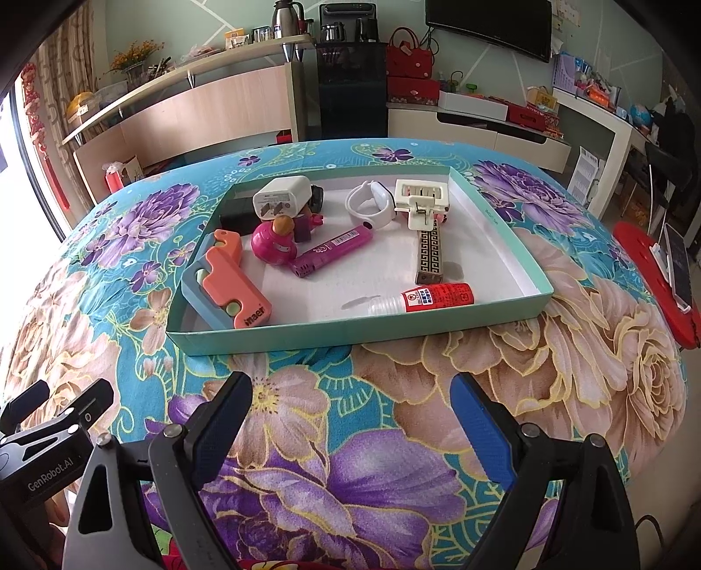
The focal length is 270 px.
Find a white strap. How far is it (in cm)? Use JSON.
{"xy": [370, 204], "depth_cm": 29.7}
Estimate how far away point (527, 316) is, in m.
0.18
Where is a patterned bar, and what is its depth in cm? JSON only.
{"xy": [432, 254], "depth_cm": 21.2}
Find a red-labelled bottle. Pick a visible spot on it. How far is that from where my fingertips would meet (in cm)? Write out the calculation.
Where the fingertips would meet: pixel (351, 375), depth ≈ 12.9 cm
Red-labelled bottle: pixel (432, 298), depth ≈ 17.8 cm
Ahead = object depth - fingertip depth = 17.8 - 12.9 = 4.9 cm
Right of the fingertips ≈ 5.6 cm
Down from the fingertips ≈ -3.8 cm
Straight-line distance = sqrt(ahead^2 + right^2 + down^2) = sqrt(4.9^2 + 5.6^2 + (-3.8)^2) = 8.4 cm
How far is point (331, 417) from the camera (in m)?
0.15
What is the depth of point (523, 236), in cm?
25.5
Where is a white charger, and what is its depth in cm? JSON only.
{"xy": [283, 197], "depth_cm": 21.0}
